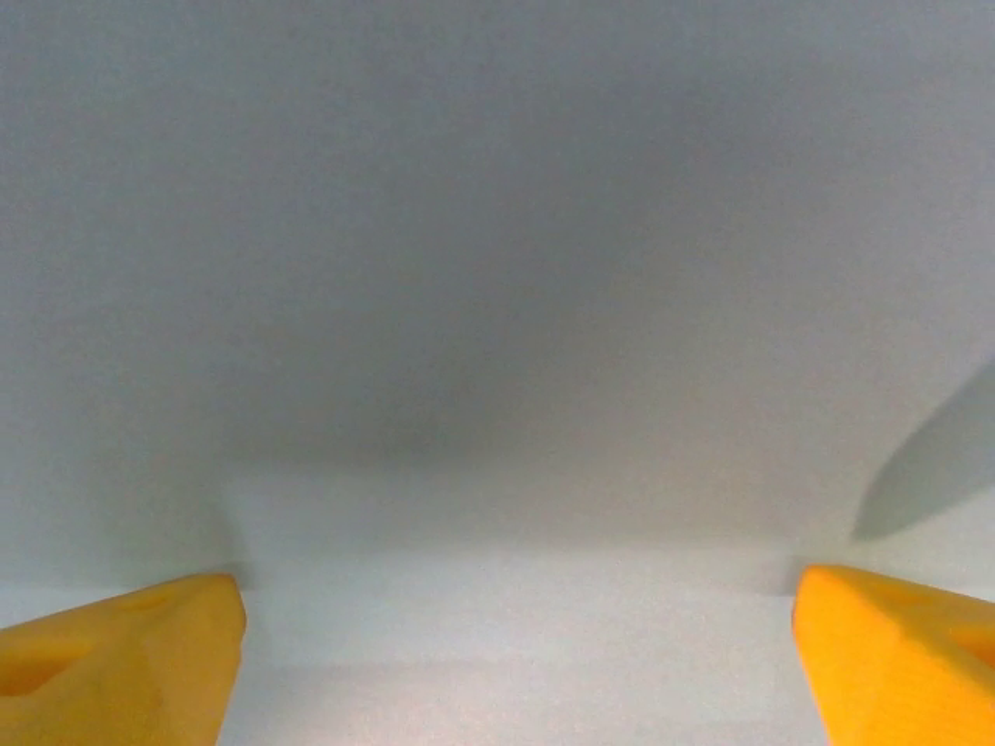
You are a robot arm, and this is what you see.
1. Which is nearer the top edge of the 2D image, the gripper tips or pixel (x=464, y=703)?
the gripper tips
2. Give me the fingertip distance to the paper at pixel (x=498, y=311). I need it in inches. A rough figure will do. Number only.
2
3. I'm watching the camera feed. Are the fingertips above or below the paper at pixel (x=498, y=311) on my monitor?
below
